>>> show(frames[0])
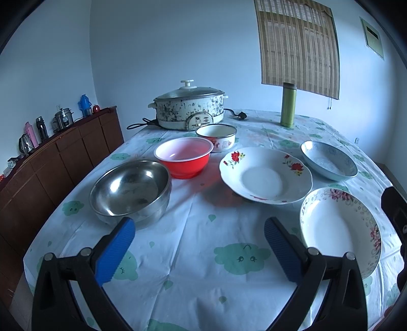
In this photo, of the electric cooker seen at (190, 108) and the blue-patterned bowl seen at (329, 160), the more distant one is the electric cooker.
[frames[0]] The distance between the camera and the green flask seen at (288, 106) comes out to 50.1 cm.
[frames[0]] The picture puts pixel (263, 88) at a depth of 157.5 cm.
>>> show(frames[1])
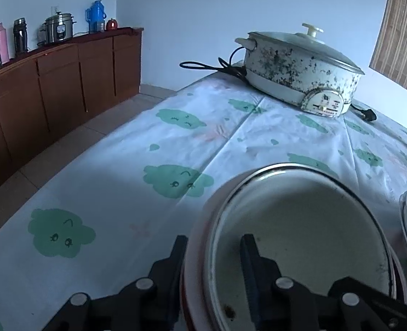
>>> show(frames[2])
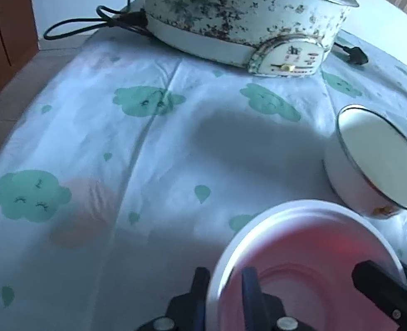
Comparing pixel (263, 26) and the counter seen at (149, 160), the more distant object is pixel (263, 26).
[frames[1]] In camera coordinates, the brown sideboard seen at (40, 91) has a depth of 125.9 cm.
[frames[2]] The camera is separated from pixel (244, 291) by 9.1 cm.
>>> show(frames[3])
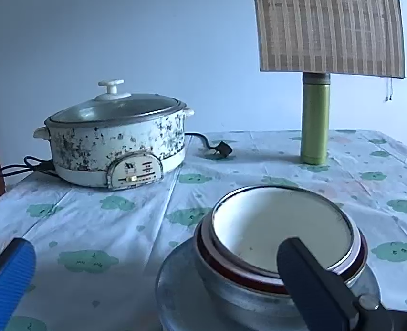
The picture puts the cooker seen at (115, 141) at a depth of 44.8 cm.
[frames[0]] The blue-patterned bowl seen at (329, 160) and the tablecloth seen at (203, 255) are 40.2 cm apart.
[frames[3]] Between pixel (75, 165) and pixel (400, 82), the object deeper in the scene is pixel (400, 82).
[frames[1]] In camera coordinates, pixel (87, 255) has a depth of 13.5 cm.
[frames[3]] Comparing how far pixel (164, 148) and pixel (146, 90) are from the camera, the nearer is pixel (164, 148).
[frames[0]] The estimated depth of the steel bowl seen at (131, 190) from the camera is 24.0 cm.
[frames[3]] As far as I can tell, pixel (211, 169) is 56.4 cm from the camera.
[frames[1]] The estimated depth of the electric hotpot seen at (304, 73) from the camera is 34.9 cm.
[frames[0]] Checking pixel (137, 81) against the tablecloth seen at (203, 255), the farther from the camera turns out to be pixel (137, 81).
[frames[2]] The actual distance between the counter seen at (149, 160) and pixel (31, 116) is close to 13.4 cm.
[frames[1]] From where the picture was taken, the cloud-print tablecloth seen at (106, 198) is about 17.8 cm away.
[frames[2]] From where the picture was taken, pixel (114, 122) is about 20.6 cm away.
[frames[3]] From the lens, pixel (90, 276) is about 27.6 cm away.
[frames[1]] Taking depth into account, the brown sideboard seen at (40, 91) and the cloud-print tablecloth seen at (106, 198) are 168.5 cm apart.
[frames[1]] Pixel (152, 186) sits 19.6 cm from the camera.
